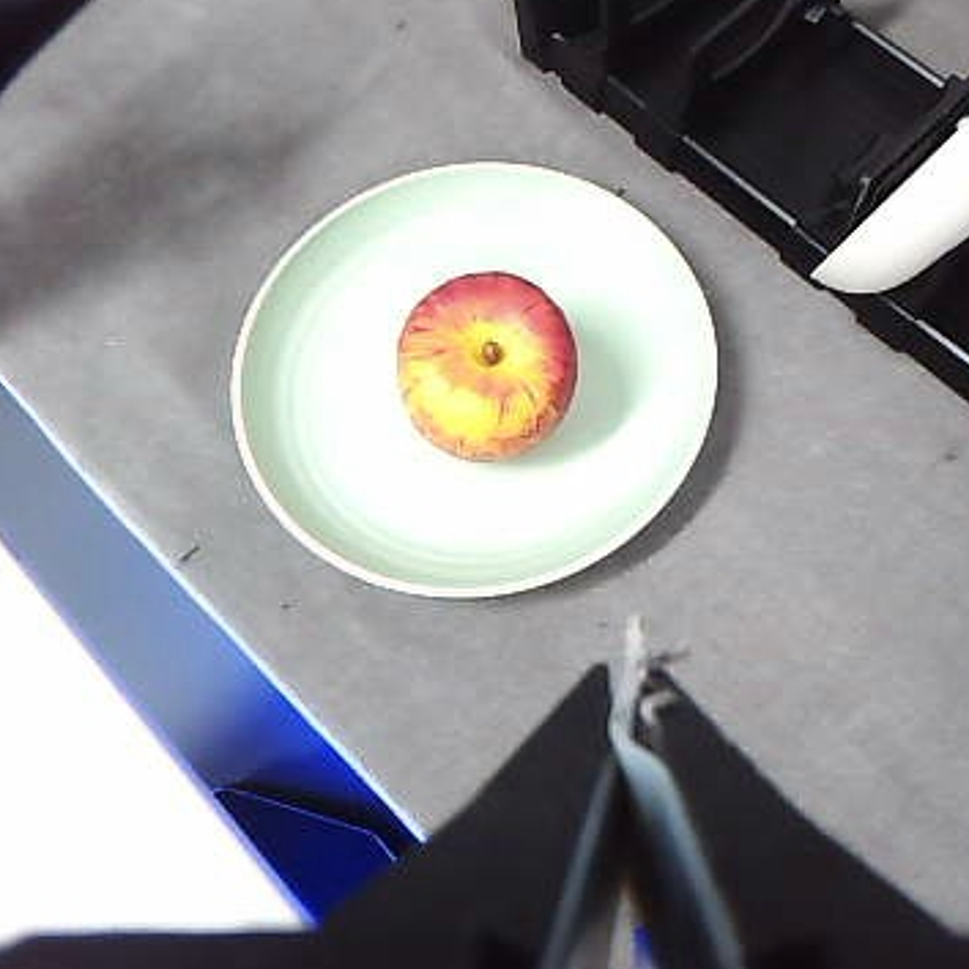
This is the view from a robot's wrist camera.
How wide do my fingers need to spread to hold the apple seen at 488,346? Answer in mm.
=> 67mm
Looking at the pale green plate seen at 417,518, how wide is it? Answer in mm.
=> 197mm
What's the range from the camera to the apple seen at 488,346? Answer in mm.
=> 466mm
